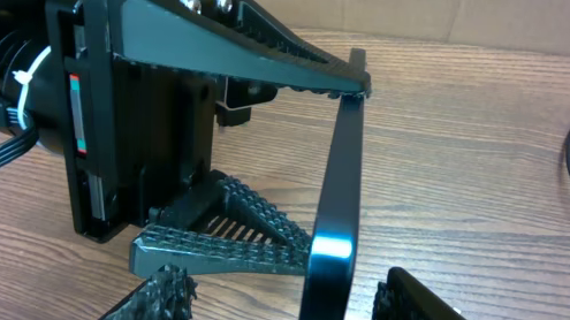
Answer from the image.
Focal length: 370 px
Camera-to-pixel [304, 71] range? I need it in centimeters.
It's 11.4 centimetres away.
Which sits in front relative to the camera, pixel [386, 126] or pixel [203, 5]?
Pixel [203, 5], I think.
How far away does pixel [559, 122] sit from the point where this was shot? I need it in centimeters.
Roughly 42.6 centimetres.
